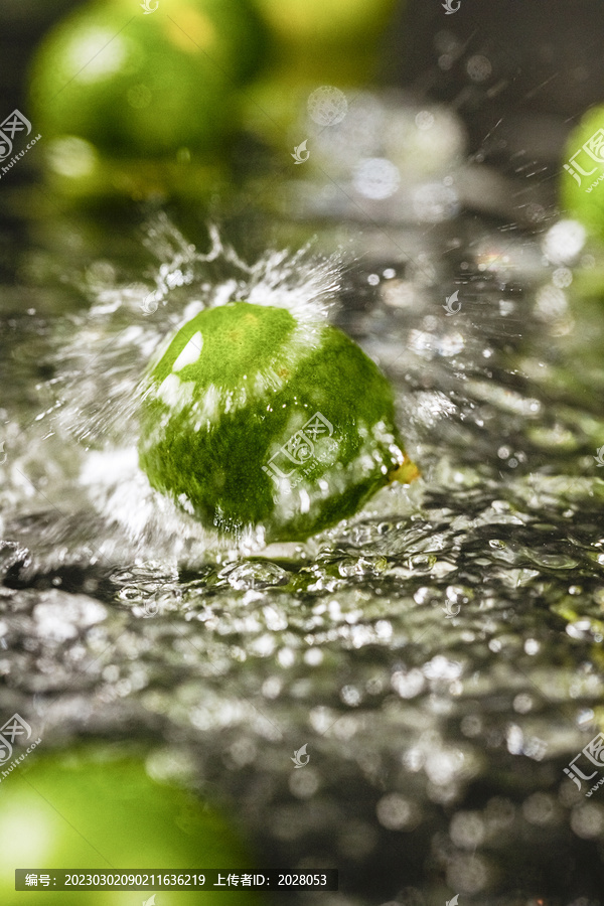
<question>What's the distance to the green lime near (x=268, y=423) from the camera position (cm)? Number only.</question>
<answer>24.1</answer>
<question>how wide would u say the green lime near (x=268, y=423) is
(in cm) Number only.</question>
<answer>4.8</answer>
